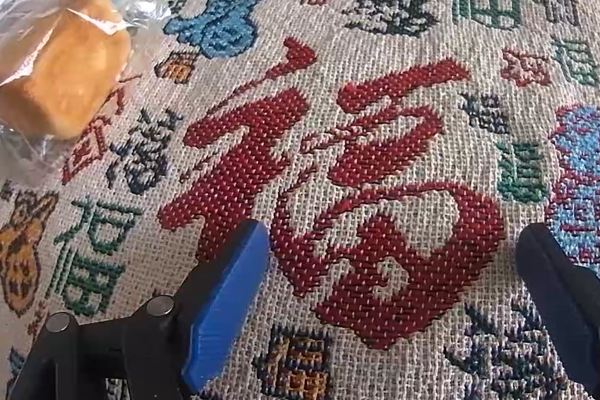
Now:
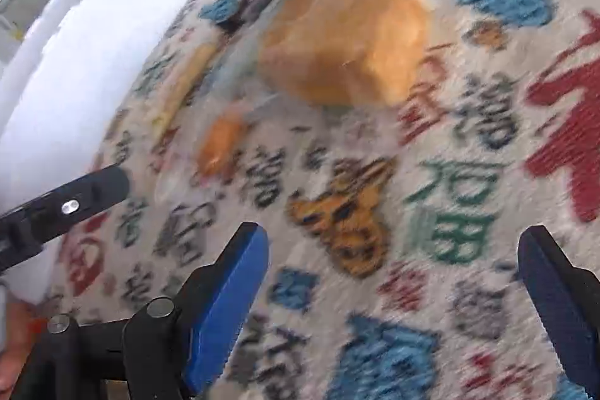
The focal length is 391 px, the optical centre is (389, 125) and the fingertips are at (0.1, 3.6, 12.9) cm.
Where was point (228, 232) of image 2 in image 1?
out of view
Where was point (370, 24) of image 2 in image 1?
[39, 47]
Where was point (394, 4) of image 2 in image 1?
[72, 28]
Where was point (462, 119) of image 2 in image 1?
[118, 157]
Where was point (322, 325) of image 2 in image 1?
out of view
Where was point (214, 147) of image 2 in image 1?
out of view
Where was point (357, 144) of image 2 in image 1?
[37, 177]
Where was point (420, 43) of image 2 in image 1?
[111, 73]
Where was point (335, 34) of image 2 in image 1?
[9, 57]
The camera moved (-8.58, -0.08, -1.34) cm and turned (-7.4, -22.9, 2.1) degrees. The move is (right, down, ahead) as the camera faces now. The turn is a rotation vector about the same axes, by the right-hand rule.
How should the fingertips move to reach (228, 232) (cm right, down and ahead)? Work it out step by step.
Match in image 1: out of view, so can't triangulate
Depth ≈ 19.6 cm
Right of the camera ≈ -8.9 cm
Down from the camera ≈ 5.9 cm
From the fingertips = (right, down, depth) − fingertips = (-8.9, 5.9, 19.6) − (0.1, 3.6, 12.9) = (-9.0, 2.3, 6.7) cm
Is that point where the fingertips would close? no
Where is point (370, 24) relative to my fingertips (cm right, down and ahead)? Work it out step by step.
Match in image 1: (39, 47)
Lens distortion: too large to triangulate
Depth ≈ 16.7 cm
Right of the camera = (x − centre x) × depth ÷ focal length = (370 − 389) × 16.7 ÷ 391 = -0.8 cm
Down from the camera = (y − centre y) × depth ÷ focal length = (24 − 125) × 16.7 ÷ 391 = -4.3 cm
From the fingertips = (right, down, depth) − fingertips = (-0.8, -4.3, 16.7) − (0.1, 3.6, 12.9) = (-0.9, -7.9, 3.8) cm
Is that point where the fingertips would close? no
